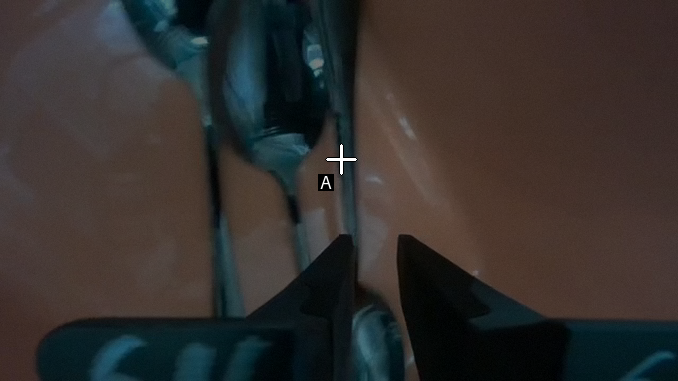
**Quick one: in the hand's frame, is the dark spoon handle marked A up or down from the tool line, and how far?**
up: 0.017 m

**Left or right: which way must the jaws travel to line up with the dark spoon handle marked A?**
left

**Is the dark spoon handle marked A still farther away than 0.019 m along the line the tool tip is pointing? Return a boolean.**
true

